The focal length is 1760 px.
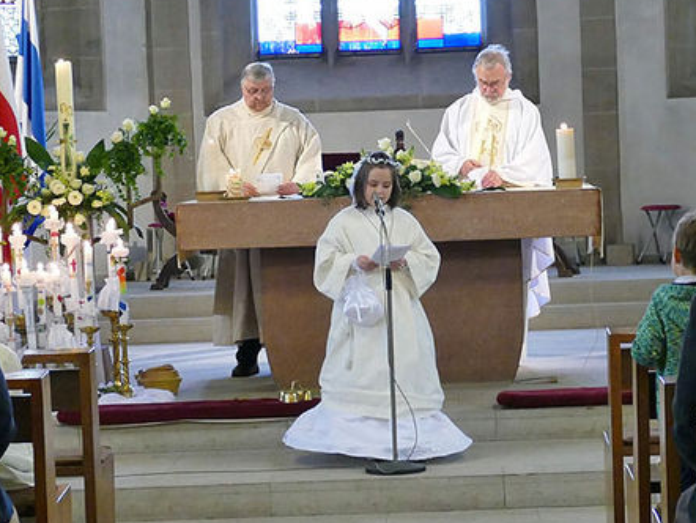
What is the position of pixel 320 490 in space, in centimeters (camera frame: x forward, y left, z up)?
(732, 11, -95)

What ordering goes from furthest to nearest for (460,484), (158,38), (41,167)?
1. (158,38)
2. (41,167)
3. (460,484)

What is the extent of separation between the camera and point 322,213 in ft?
28.7

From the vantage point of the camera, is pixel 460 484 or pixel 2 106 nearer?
pixel 460 484

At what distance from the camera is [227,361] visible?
36.3 ft

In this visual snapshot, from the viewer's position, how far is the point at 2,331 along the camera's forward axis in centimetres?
810

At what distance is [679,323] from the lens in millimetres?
5063

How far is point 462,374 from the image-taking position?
9.15 m

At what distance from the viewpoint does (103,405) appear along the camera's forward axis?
27.9ft

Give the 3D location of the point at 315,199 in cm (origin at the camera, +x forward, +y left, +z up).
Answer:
(877, 16, 31)

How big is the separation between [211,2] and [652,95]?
4.03 meters

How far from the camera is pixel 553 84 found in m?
15.6

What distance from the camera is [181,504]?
24.3 ft

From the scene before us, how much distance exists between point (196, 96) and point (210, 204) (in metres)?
7.10

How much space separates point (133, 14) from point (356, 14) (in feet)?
6.74

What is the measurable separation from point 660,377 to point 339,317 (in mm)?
2745

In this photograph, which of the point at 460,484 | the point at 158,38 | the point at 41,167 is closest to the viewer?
the point at 460,484

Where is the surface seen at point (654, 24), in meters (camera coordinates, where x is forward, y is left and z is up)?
(15.49, -2.70, 2.09)

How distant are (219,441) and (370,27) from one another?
8657 mm

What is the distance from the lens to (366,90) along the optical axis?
16.0 m

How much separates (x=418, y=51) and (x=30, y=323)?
869 centimetres

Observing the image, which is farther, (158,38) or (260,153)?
(158,38)

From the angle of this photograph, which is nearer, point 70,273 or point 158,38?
point 70,273
